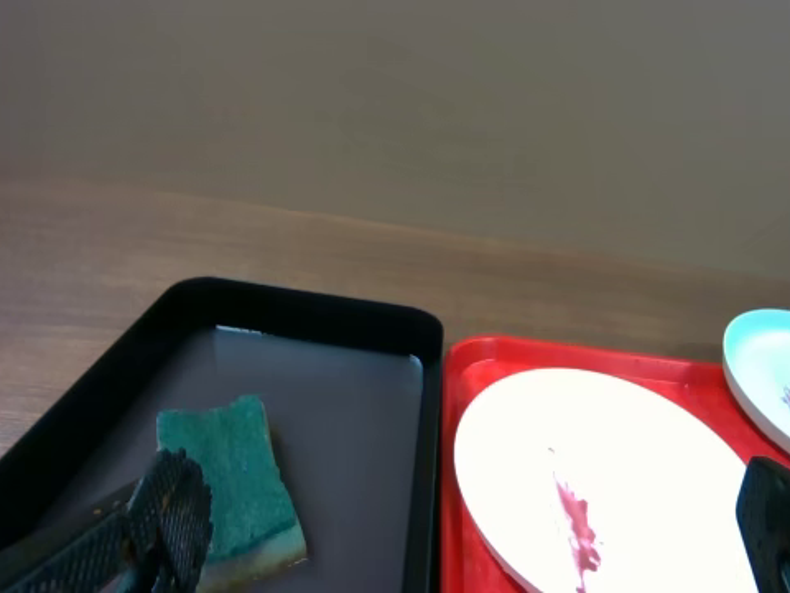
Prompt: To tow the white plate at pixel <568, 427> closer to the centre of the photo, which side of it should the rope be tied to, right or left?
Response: left

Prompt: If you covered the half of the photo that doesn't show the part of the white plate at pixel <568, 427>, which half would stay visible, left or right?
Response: right

